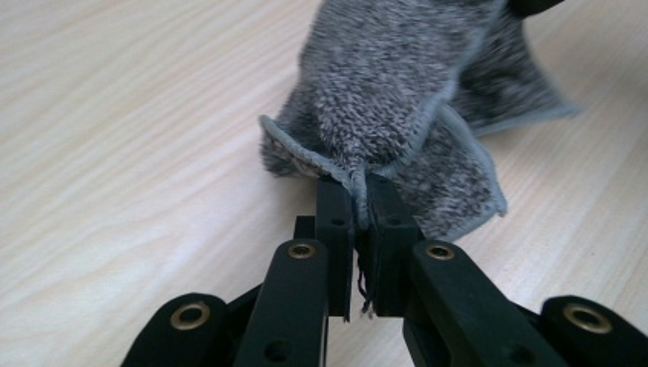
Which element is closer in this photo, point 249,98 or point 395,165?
point 395,165

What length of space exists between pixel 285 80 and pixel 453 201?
13.6cm

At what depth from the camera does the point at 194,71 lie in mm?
206

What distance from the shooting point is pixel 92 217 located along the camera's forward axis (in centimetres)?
15.9

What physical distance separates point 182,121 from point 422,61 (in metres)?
0.136

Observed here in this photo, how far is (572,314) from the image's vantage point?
0.058m

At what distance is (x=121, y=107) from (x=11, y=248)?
3.44 inches

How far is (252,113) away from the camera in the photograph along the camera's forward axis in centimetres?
19.2

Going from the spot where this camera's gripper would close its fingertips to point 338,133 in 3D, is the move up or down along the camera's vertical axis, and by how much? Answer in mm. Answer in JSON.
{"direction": "up", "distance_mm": 23}

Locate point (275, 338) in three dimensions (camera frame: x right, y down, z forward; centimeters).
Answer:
(-0.7, 2.4, 5.1)

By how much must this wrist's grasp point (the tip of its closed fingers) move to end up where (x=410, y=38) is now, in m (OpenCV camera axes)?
(0.021, -0.059, 0.004)

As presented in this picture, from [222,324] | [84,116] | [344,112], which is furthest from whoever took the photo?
[84,116]

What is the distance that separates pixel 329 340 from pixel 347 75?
0.105 metres

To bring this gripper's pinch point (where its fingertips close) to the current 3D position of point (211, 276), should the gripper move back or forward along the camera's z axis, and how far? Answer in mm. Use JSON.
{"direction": "forward", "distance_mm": 35}

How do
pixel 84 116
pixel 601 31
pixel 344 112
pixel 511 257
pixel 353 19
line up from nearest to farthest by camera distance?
pixel 344 112, pixel 353 19, pixel 511 257, pixel 84 116, pixel 601 31

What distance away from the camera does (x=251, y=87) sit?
0.659ft

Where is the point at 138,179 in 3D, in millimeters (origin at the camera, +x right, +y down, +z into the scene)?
(-95, -2, 170)

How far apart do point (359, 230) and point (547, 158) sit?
0.492 feet

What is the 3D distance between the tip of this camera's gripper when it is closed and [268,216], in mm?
62

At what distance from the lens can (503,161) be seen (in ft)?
0.597

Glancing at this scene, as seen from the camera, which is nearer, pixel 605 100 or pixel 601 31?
pixel 605 100

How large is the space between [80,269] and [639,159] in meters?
0.295

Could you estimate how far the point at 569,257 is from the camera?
157 mm

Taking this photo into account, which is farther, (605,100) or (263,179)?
(605,100)

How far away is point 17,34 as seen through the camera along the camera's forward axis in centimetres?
21.5

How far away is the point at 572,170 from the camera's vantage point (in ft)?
0.593

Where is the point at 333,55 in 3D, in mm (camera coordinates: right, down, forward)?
(4, -46, 120)
